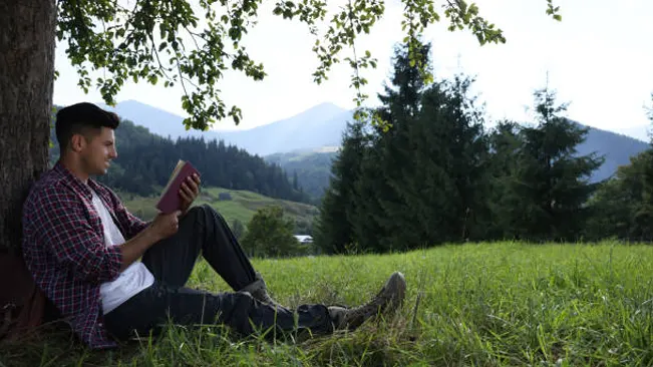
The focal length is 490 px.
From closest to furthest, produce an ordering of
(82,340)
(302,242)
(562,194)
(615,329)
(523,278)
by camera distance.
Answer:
(615,329)
(82,340)
(523,278)
(562,194)
(302,242)

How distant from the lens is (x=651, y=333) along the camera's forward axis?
2.61 metres

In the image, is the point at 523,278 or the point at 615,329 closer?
the point at 615,329

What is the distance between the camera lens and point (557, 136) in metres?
21.5

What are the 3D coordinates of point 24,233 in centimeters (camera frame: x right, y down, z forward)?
(-207, 34, 334)

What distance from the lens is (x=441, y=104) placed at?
26031 mm

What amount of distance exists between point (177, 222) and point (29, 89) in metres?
1.56

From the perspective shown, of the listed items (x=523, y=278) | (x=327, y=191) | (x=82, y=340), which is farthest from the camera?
(x=327, y=191)

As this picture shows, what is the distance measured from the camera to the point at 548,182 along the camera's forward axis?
21984mm

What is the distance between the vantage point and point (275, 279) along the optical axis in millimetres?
6766

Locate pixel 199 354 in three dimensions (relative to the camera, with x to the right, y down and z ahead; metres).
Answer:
(-0.75, 1.01, 2.88)

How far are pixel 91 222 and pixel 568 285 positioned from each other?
3.90 metres

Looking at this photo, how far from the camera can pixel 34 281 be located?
134 inches

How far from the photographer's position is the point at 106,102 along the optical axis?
7742 mm

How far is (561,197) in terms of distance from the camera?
21.7 meters

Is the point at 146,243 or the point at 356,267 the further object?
the point at 356,267

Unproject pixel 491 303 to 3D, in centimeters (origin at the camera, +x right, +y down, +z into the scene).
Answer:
(128, 93, 379)

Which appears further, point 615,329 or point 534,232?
point 534,232

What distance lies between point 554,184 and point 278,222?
41658 mm

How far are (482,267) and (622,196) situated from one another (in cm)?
4725

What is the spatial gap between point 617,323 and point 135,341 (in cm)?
314

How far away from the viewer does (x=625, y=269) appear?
4641 mm

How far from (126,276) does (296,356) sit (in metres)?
1.35
